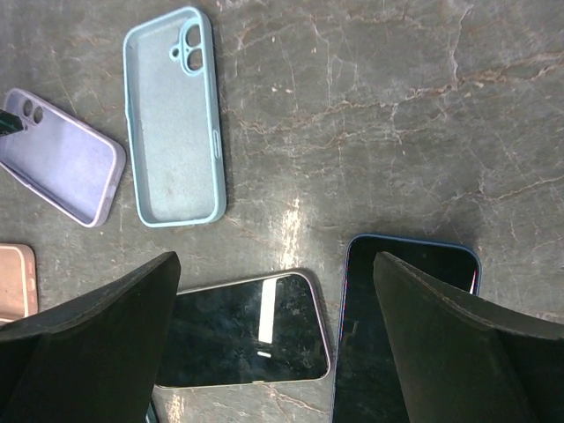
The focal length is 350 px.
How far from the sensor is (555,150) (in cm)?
17.0

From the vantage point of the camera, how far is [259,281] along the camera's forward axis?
230mm

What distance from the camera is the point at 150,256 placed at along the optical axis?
0.274m

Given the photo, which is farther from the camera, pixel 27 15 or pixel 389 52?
pixel 27 15

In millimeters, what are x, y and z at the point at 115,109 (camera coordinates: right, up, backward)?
(-136, 85, -282)

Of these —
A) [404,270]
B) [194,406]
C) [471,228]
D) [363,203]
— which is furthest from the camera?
[194,406]

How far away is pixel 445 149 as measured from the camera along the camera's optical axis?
189 millimetres

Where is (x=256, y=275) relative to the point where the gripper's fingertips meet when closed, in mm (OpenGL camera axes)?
(-14, -23, -89)

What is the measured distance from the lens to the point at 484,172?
0.599ft

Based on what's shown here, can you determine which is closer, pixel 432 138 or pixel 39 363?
pixel 39 363

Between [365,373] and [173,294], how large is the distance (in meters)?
0.129

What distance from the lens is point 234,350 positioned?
23.8 centimetres

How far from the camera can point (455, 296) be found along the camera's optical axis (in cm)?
9.4

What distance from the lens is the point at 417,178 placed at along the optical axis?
19.5 cm

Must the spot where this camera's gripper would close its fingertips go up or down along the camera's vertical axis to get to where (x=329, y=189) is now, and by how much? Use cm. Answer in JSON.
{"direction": "up", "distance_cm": 3.5}

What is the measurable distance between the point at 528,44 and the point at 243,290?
8.38 inches

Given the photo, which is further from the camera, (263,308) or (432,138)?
(263,308)

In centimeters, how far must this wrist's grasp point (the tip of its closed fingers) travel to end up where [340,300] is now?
8.6

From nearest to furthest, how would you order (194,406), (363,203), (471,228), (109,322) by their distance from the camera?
(109,322) → (471,228) → (363,203) → (194,406)

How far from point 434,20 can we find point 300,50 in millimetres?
78

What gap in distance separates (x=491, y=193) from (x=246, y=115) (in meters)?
0.156

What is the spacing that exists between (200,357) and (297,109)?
18.7 cm

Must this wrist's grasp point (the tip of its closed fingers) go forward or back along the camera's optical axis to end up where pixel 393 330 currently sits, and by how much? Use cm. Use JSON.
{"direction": "back", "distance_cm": 2.5}

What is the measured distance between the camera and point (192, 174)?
0.822 feet

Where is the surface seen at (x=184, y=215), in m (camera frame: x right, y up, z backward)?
(-0.071, -0.002, -0.255)

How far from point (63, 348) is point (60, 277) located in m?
0.297

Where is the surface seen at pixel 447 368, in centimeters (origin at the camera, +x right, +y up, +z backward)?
(4.2, -3.9, -8.5)
